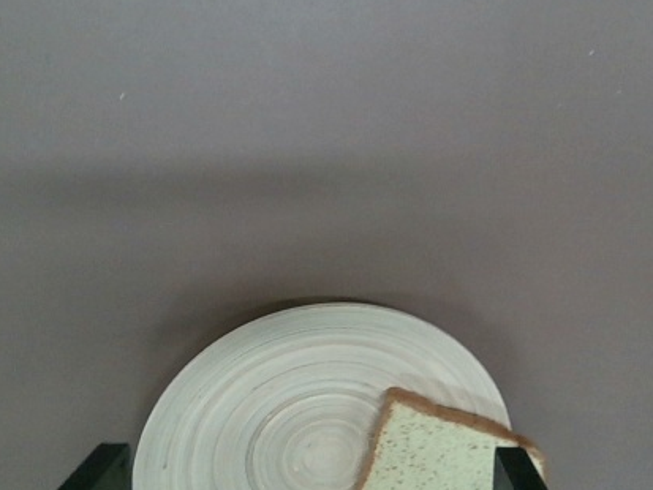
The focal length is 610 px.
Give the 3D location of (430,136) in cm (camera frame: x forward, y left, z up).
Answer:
(45.5, -7.8, 8.1)

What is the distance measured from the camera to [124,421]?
1.632 feet

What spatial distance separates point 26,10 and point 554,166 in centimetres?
39.1

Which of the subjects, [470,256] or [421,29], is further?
[470,256]

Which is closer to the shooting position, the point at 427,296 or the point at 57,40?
the point at 57,40

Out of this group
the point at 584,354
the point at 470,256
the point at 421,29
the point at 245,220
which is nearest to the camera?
the point at 421,29

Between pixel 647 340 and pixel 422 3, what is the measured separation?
35.0 cm

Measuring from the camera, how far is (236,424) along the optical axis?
1.598 ft

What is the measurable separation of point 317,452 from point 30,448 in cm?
22.4

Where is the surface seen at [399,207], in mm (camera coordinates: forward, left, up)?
(469, -56, 29)

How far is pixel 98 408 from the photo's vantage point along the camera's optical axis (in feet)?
1.607

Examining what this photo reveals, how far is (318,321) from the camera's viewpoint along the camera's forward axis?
1.529ft

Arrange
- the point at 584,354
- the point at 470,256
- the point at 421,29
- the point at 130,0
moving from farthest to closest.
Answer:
the point at 584,354
the point at 470,256
the point at 421,29
the point at 130,0

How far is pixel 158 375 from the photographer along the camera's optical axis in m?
0.490

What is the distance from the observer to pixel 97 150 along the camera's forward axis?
42.9cm

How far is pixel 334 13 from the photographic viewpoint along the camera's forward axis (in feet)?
1.379

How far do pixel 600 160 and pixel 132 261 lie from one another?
36.9 centimetres

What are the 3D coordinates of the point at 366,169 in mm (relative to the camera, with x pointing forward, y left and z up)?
(457, -30, 56)

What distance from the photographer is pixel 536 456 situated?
1.713 feet

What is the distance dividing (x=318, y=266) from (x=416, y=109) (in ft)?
0.460

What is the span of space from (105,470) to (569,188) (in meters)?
0.430

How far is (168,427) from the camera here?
0.469m

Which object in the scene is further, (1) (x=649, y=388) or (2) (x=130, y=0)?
(1) (x=649, y=388)
